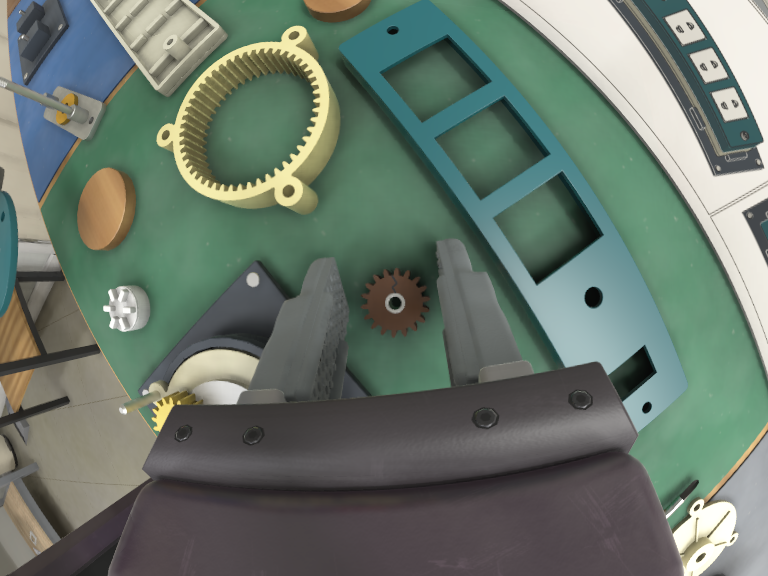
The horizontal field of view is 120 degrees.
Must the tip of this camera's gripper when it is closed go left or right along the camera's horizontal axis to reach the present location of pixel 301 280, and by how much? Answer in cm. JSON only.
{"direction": "left", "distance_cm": 4.2}

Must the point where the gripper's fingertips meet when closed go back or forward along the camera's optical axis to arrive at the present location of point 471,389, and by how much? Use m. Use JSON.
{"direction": "back", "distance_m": 0.089}

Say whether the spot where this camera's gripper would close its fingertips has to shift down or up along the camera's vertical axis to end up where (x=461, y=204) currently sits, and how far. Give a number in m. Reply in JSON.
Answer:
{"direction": "up", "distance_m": 0.030}

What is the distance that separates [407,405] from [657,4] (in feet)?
0.62

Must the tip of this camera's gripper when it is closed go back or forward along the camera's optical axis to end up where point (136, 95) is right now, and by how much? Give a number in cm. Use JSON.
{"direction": "forward", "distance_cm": 2.7}

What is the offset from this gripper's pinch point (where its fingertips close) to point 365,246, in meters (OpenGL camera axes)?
(-0.011, 0.015, -0.012)

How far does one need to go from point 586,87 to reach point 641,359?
5.64 inches

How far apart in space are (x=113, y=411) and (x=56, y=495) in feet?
3.57

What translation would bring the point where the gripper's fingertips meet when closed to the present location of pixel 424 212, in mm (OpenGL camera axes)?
(16, 30, -9)

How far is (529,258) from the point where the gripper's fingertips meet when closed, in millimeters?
65

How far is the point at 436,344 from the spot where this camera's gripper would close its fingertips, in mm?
38

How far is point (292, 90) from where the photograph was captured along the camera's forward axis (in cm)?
16.8

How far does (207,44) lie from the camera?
0.541ft

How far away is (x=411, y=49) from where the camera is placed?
0.474ft

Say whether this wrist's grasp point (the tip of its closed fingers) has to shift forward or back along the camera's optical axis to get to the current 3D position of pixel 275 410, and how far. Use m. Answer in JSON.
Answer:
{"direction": "back", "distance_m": 0.085}

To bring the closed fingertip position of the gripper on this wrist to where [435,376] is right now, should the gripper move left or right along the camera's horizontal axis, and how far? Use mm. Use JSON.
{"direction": "right", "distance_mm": 21}

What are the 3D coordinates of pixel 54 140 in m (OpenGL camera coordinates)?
(-0.267, 0.119, -0.193)

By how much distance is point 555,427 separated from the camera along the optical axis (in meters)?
0.05

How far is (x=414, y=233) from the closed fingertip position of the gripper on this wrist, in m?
0.03

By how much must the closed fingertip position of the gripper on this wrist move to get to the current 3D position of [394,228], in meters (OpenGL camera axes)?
(0.002, 0.023, -0.011)
